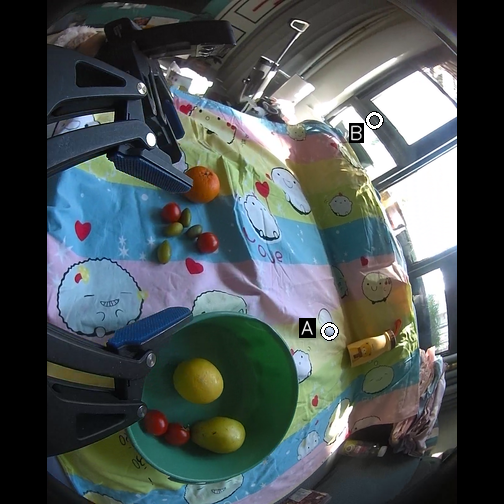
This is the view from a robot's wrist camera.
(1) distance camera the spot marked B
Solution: 0.856 m
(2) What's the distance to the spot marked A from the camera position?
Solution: 0.374 m
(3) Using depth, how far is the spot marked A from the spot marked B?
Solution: 1.361 m
